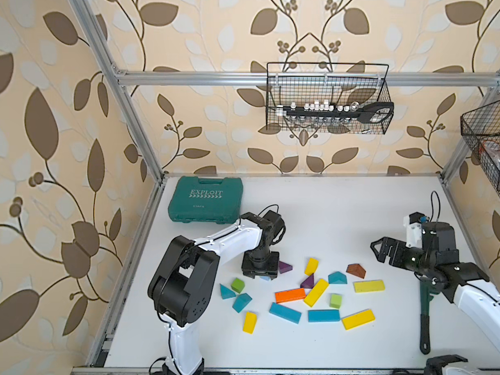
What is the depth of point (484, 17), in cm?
82.0
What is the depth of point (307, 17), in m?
0.82
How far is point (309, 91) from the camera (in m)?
0.96
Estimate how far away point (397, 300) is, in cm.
89.6
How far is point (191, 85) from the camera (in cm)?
97.8
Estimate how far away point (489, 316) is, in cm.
50.4
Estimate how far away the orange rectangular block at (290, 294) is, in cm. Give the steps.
Opposite edges: (275, 297), (305, 292)
Physical span ~ 9.2 cm
Span in pixels = sqrt((305 - 275)**2 + (297 - 292)**2) = 30 px
Focal length ~ 300 px
Distance from the camera = focal length * physical span / span in pixels = 300 * 9.2 / 30 = 92.0 cm
